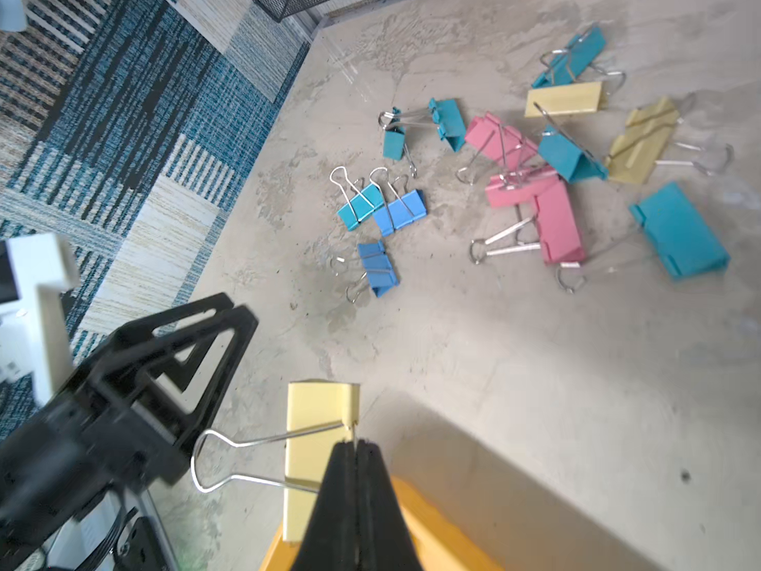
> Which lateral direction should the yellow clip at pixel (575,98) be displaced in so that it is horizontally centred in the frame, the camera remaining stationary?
left
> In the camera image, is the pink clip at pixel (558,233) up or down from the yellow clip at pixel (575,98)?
down
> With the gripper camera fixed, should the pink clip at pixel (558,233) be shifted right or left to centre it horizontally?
left
